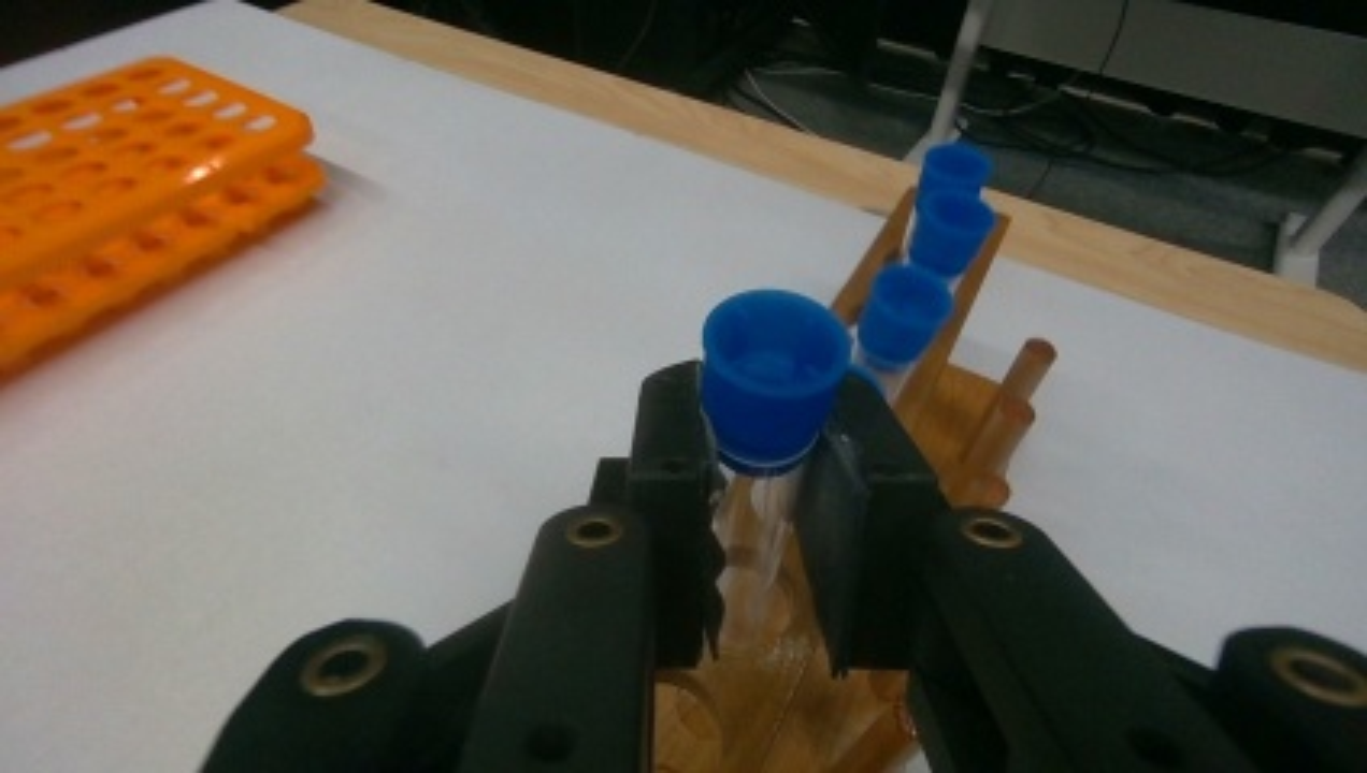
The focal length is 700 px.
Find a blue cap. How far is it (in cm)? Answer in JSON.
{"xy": [775, 339], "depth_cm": 8.7}
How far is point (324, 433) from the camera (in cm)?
26.8
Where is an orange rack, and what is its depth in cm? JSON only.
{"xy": [153, 162], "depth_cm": 30.7}
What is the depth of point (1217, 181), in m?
1.600
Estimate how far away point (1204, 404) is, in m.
0.292
